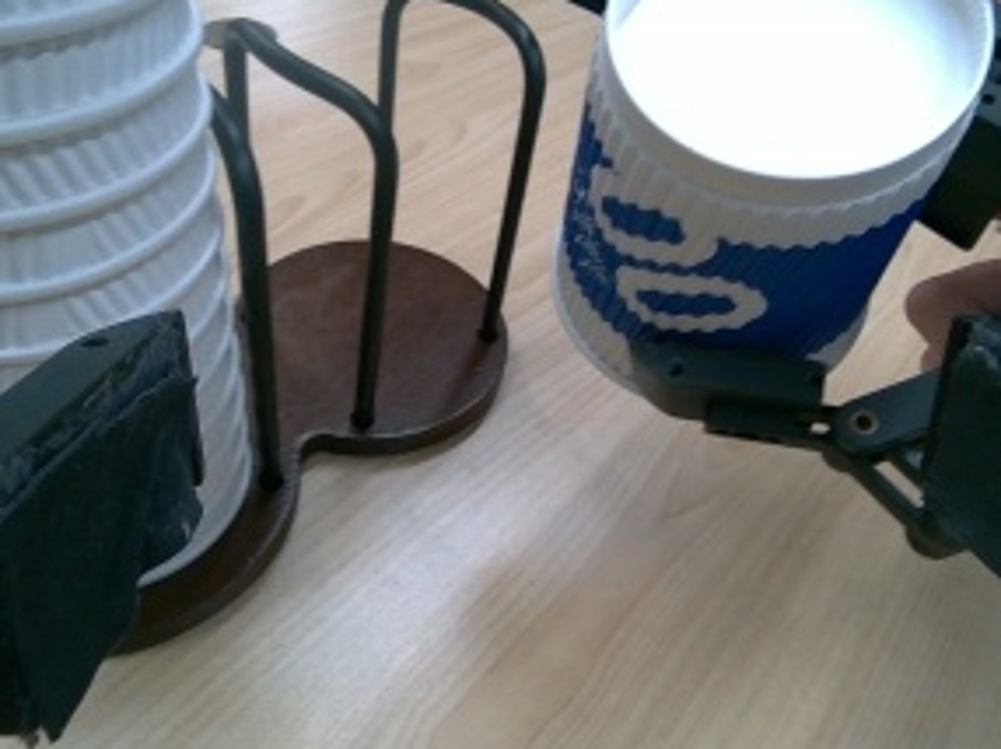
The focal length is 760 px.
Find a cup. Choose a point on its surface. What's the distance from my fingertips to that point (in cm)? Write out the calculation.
Where the fingertips would meet: pixel (547, 379), depth ≈ 11.4 cm
Cup: pixel (789, 68), depth ≈ 12.0 cm
Forward = object depth − fingertip depth = 12.0 − 11.4 = 0.6 cm
Right of the fingertips ≈ 3.9 cm
Down from the fingertips ≈ -4.9 cm
Distance = √(forward² + right² + down²) = √(0.6² + 3.9² + (-4.9)²) = 6.3 cm
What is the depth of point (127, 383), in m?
0.08
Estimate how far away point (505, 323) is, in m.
0.32
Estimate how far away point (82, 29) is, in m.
0.11
